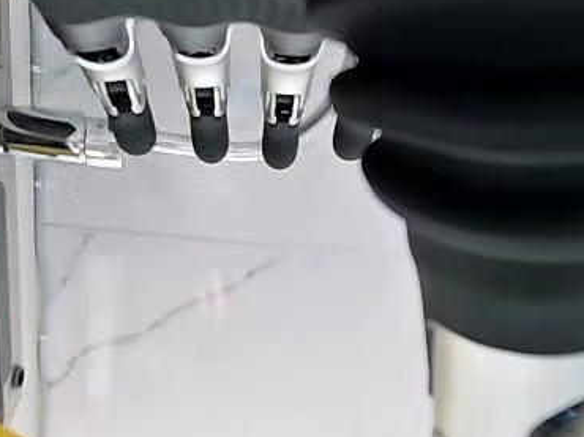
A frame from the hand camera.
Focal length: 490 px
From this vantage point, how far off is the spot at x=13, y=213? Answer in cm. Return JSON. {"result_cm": 46.4}
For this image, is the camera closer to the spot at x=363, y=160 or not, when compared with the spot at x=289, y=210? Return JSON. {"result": true}
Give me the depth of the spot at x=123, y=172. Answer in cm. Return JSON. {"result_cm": 55.8}
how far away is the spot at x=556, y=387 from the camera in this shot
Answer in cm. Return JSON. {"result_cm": 7.0}
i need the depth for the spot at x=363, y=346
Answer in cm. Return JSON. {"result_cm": 72.4}
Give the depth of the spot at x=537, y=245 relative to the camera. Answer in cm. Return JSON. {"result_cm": 5.9}
